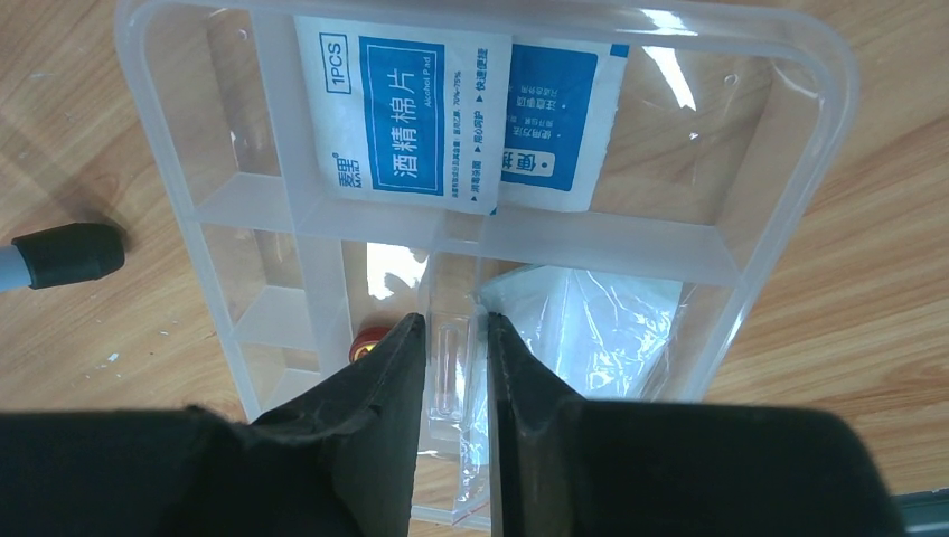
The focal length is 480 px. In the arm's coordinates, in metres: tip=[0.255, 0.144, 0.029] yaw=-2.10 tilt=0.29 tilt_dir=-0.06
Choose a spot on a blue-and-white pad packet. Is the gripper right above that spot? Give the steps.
Blue-and-white pad packet: at (406, 84)
Where the gripper would land: (456, 299)
Error right in the picture ≈ -0.009 m
Error up in the picture ≈ 0.070 m
Picture right, in the arm's axes = (cos(yaw), sin(yaw)) = (cos(-2.10), sin(-2.10)) = (-0.505, -0.863)
Picture up, in the arm's axes = (-sin(yaw), cos(yaw)) = (0.863, -0.505)
Move = error right × picture right + error up × picture up = -0.009 × (-0.505, -0.863) + 0.070 × (0.863, -0.505) = (0.065, -0.028) m
Goal = tip + move = (0.255, 0.144) + (0.065, -0.028) = (0.320, 0.116) m
Length of the move = √(0.065² + (-0.028)²) = 0.071 m
Lined up (within 0.02 m)? 0.071 ≥ 0.02, so no
